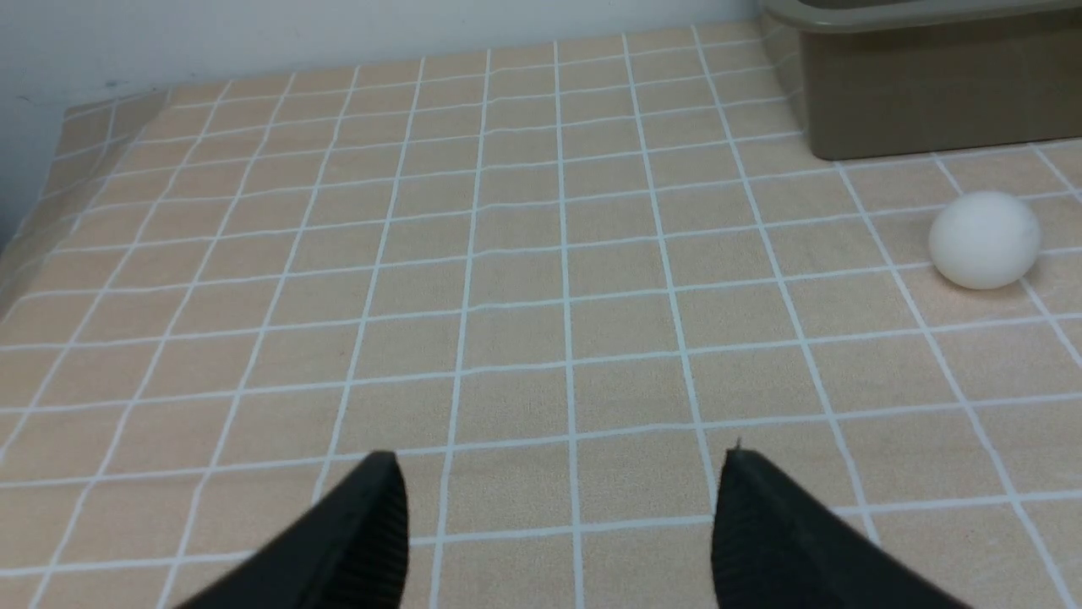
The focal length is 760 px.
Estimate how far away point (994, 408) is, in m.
0.273
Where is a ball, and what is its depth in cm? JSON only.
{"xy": [984, 239], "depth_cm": 30.2}
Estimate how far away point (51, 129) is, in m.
0.598
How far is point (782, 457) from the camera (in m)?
0.263
